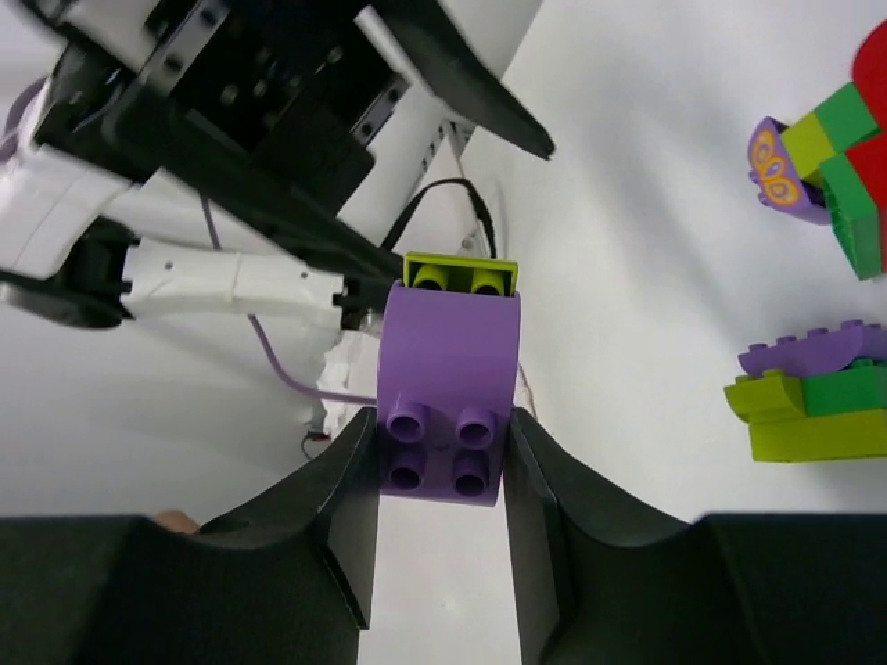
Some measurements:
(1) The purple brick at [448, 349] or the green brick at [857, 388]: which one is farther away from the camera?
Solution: Depth comparison of the purple brick at [448, 349] and the green brick at [857, 388]: the farther is the green brick.
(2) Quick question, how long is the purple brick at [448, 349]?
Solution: The physical length of the purple brick at [448, 349] comes to roughly 2.0 inches.
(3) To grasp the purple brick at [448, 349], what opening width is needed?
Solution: A grasp on the purple brick at [448, 349] requires a jaw opening of about 1.2 inches.
